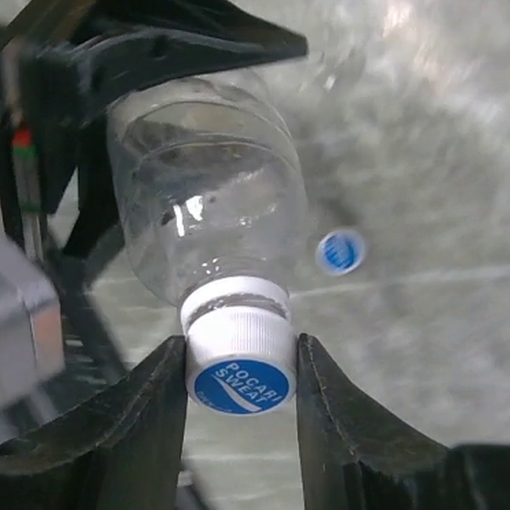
Can you tell me the distance from the gripper's fingers to the bottle located at (211, 196) (m)? Roughly is fine. Answer in a sentence. Answer: I'd put it at 0.05 m.
How far is the cap located at (241, 340) from me, looking through this camera (m)? Roughly is fine. Answer in a sentence. Answer: That's 0.13 m.
